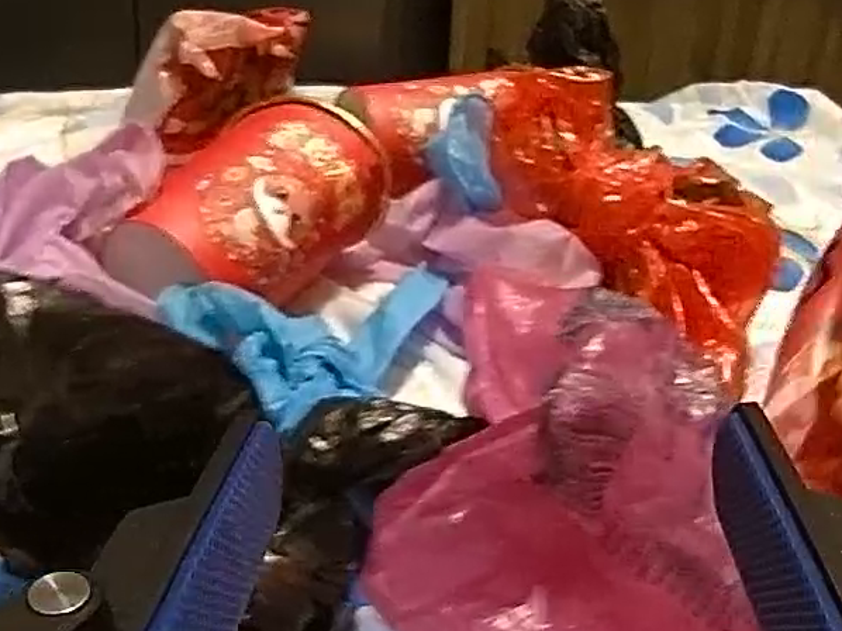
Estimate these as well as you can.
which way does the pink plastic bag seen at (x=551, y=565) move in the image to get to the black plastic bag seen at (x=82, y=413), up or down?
up
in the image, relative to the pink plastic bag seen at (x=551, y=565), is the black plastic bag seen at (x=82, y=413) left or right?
left
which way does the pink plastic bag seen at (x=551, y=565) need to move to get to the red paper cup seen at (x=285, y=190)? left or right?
left
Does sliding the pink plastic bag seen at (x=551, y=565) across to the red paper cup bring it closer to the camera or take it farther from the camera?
farther
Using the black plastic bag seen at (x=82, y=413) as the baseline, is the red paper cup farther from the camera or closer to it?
farther
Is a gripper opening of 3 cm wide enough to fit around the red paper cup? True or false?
false
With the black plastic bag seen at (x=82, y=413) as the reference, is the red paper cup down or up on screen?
up
